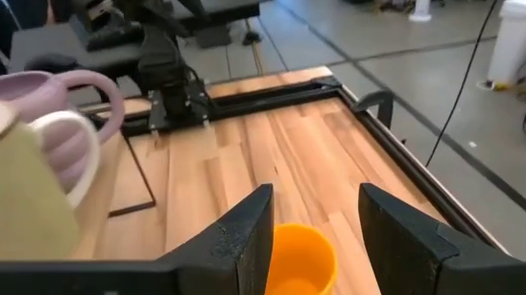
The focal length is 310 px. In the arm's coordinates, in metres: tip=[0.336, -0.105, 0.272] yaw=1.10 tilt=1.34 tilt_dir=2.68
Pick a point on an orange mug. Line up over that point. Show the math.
Orange mug: at (293, 264)
Where the gripper would land: below the image
Gap right in the image ≈ -0.019 m
Gap up in the image ≈ 0.133 m
Image right, in the arm's axes = (cos(yaw), sin(yaw)) = (cos(1.10), sin(1.10)) = (0.454, 0.891)
Image up, in the arm's axes = (-sin(yaw), cos(yaw)) = (-0.891, 0.454)
Move = gap right * image right + gap up * image up = -0.019 * (0.454, 0.891) + 0.133 * (-0.891, 0.454) = (-0.127, 0.043) m
New position = tip + move = (0.336, -0.105) + (-0.127, 0.043) = (0.209, -0.062) m
Distance to move = sqrt((-0.127)^2 + 0.043^2) = 0.134 m
Lined up already (within 0.02 m)? 0.134 >= 0.02, so no
